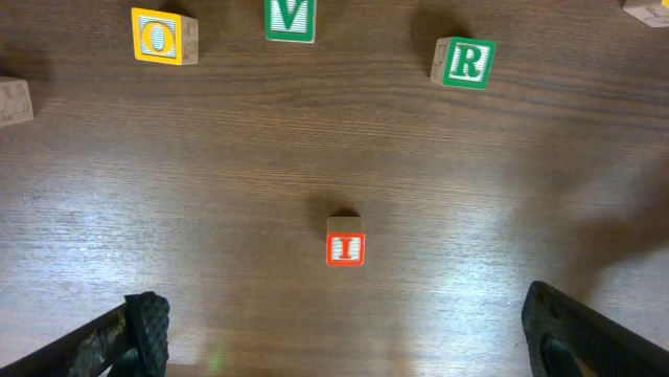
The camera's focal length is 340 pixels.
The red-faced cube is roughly three centimetres across.
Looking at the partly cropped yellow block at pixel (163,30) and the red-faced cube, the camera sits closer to the partly cropped yellow block.
